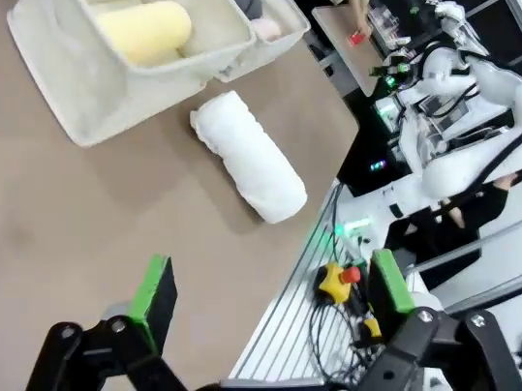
What length does the white towel have (centimeters)? Roughly is fine. Number only. 20
For my lab report, what is the width of the white towel (centimeters)? Roughly is fine. Number only. 8
camera to the white towel distance pls
In centimeters, please. Roughly is fine. Number only. 50
